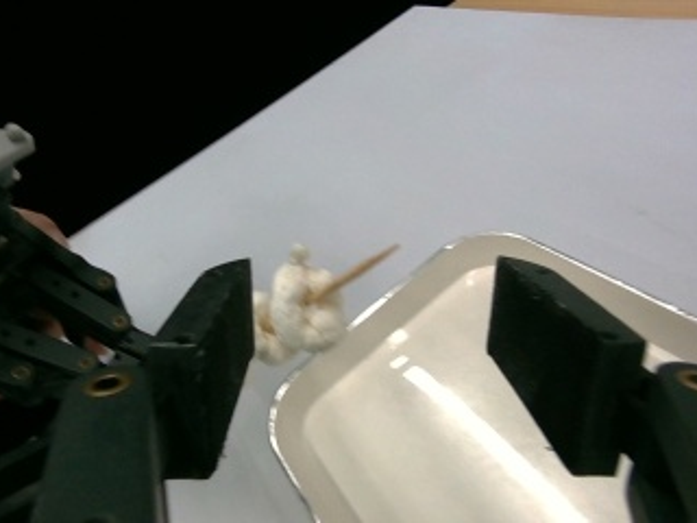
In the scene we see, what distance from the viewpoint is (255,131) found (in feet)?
1.577

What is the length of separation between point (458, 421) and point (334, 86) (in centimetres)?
38.7

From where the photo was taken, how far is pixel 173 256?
37.0 centimetres

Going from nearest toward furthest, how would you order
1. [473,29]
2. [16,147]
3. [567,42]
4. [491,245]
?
[16,147] < [491,245] < [567,42] < [473,29]

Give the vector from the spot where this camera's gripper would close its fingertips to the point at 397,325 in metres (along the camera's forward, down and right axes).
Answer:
(0.125, 0.026, 0.019)

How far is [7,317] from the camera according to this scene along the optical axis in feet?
0.594

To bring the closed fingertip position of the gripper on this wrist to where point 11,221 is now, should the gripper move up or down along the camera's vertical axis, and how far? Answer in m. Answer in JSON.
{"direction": "up", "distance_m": 0.022}

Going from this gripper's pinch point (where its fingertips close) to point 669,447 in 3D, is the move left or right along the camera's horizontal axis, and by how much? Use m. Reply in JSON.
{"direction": "right", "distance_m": 0.035}

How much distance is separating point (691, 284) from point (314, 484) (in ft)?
0.581

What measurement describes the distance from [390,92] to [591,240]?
25.2 centimetres

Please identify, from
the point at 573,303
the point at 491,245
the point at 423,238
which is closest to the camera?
the point at 573,303

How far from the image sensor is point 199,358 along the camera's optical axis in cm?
6.9

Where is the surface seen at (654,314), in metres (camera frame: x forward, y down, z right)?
(0.182, 0.020, 0.115)

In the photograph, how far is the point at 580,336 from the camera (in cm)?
7.4

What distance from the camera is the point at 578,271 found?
0.671ft

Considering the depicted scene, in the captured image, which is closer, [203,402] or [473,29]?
[203,402]

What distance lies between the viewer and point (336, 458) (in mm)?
203

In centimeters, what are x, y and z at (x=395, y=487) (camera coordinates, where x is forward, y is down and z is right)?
(18.5, 8.8, 1.8)

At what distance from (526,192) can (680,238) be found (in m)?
0.080

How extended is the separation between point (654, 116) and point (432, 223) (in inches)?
5.55

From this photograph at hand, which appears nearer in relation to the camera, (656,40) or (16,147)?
(16,147)

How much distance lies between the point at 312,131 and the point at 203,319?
14.80 inches

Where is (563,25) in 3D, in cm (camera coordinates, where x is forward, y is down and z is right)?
(39.5, -19.6, 17.7)

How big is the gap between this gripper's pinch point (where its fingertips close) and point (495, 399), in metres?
0.110

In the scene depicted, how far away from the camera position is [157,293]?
342mm

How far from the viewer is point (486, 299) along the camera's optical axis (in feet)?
0.756

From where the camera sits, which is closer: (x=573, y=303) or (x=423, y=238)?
(x=573, y=303)
